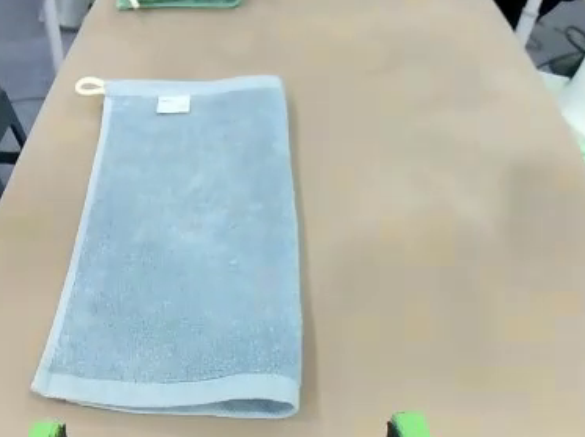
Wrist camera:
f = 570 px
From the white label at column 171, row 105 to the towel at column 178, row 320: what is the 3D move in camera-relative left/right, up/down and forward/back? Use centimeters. right 2.0, then down 20.3, then back 14.8
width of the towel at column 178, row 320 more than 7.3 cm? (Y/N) Y.
